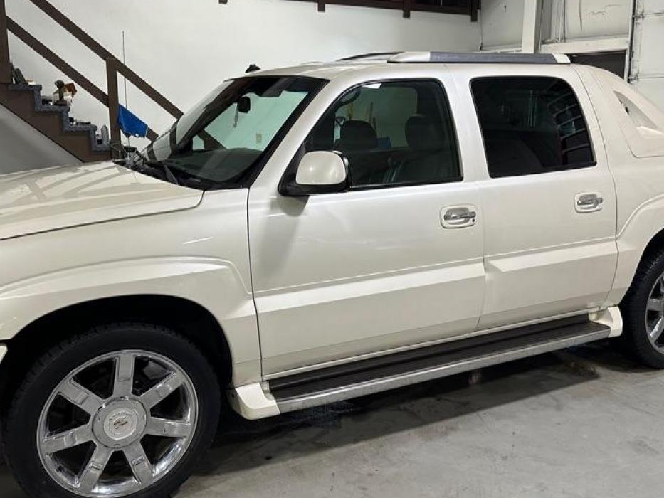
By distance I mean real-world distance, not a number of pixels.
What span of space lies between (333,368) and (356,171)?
88 cm

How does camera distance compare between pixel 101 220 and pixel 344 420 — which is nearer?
pixel 101 220

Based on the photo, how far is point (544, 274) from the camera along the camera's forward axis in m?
3.42

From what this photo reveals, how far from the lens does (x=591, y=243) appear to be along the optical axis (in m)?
3.55

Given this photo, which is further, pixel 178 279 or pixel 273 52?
pixel 273 52

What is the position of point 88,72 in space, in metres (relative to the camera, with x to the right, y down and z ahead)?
(-2.96, -2.16, 8.49)

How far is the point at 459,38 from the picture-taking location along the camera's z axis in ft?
35.7

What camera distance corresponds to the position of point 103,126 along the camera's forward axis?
318 inches

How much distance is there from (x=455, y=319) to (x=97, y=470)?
1655 mm

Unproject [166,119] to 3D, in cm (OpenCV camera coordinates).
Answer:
(-214, -169, 899)

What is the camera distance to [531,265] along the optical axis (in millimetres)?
3366

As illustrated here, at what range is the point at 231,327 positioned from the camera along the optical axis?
8.99 feet

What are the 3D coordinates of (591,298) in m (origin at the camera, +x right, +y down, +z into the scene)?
(1.42, 0.27, 3.68)

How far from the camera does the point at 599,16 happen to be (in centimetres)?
884

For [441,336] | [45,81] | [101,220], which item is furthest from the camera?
[45,81]

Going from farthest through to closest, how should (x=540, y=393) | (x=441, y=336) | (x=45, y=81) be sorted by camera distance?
(x=45, y=81) → (x=540, y=393) → (x=441, y=336)

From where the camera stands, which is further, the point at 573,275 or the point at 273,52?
the point at 273,52

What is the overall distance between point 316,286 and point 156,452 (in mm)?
951

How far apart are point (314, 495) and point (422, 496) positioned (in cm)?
45

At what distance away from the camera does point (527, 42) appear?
9400mm

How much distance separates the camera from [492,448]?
3257 millimetres

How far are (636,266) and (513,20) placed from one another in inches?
294

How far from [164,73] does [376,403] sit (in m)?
6.37
